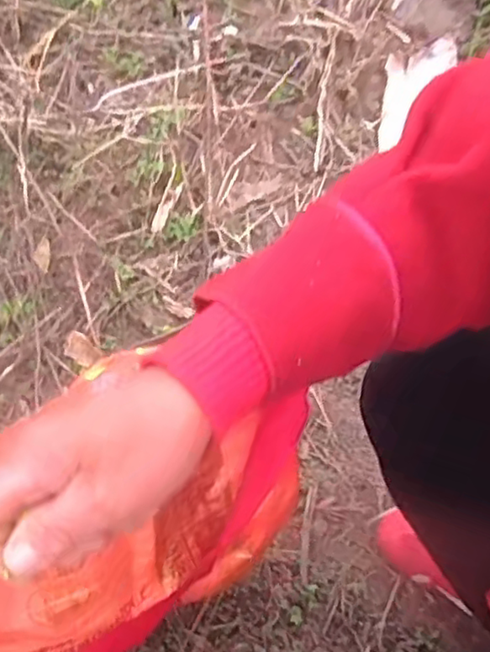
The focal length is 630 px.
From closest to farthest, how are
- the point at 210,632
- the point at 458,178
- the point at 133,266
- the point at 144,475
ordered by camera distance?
the point at 144,475 < the point at 458,178 < the point at 210,632 < the point at 133,266

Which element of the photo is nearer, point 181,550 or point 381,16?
point 181,550

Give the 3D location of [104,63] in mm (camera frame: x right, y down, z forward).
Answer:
(-249, -433, 1141)

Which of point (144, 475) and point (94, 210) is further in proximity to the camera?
point (94, 210)

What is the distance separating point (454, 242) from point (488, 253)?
0.018 m

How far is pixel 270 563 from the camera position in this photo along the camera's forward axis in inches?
27.90

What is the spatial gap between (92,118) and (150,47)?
0.638ft

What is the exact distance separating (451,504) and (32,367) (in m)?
0.550

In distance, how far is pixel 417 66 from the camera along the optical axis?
1.125 meters

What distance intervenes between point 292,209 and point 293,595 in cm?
55.9

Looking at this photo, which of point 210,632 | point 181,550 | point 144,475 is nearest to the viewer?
point 144,475

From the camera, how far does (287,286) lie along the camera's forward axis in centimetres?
29.2

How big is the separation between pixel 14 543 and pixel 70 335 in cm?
61.3

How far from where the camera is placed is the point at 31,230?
0.855 meters

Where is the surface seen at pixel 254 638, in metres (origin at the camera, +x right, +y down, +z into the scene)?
(0.012, 0.348, 0.656)

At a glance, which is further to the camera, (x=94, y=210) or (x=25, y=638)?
(x=94, y=210)

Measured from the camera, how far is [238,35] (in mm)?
1149

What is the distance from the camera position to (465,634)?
691 mm

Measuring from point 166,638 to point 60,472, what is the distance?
19.45 inches

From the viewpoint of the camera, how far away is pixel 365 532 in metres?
0.753

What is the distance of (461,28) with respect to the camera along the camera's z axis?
3.894 ft

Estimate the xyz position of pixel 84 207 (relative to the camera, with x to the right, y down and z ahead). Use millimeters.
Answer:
(-240, -166, 936)

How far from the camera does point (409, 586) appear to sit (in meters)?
0.711
